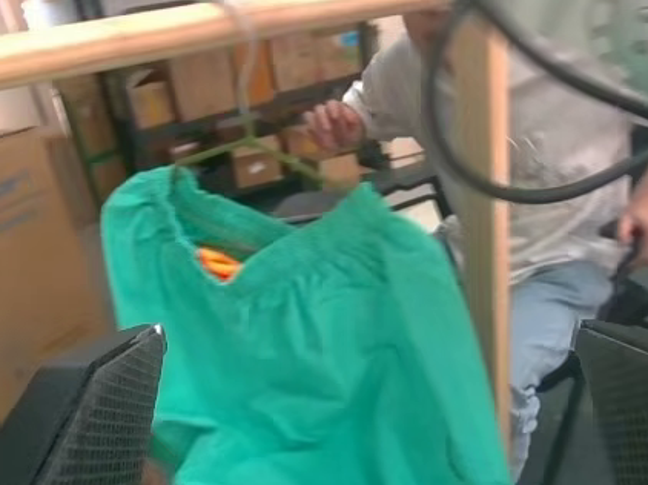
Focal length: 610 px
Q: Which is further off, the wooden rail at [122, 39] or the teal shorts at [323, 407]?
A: Farther: the teal shorts
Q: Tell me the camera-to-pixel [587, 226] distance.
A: The camera is 0.979 metres from pixel [587, 226].
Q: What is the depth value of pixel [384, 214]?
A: 0.377 metres from the camera.
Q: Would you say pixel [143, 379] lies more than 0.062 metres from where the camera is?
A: yes
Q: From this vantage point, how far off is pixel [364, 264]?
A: Looks like 0.386 metres.
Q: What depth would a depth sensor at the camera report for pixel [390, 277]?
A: 0.373 metres.
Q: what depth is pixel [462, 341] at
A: It's about 0.360 metres away.
